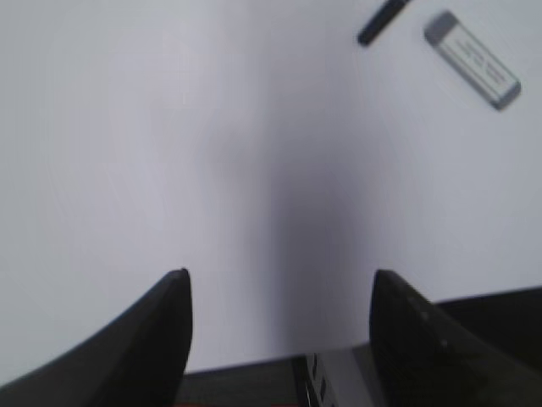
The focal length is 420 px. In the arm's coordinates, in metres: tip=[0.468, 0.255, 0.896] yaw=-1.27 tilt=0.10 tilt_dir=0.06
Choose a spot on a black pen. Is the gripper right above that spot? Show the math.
Black pen: pixel (371, 29)
Spot straight below the gripper: (271, 188)
Offset right in the picture ≈ 0.049 m
Offset up in the picture ≈ 0.083 m
Picture right, in the arm's axes = (cos(yaw), sin(yaw)) = (cos(-1.27), sin(-1.27)) = (0.296, -0.955)
Picture up, in the arm's axes = (-sin(yaw), cos(yaw)) = (0.955, 0.296)
Move = offset right × picture right + offset up × picture up = 0.049 × (0.296, -0.955) + 0.083 × (0.955, 0.296) = (0.094, -0.022) m
Goal = tip + move = (0.468, 0.255) + (0.094, -0.022) = (0.562, 0.233) m
Distance to move = √(0.094² + (-0.022)²) = 0.097 m
Lined up (within 0.02 m)? 0.097 ≥ 0.02, so no
